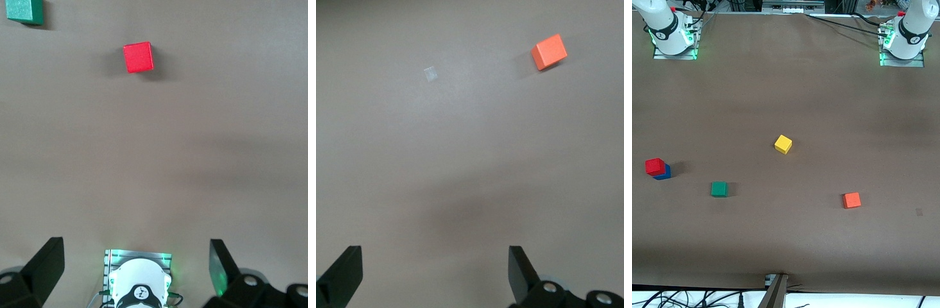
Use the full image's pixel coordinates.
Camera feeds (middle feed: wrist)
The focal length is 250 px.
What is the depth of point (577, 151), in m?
0.576
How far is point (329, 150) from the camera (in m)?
0.611
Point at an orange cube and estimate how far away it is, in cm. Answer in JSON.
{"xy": [549, 52], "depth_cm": 51.3}
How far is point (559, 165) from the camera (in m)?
0.583
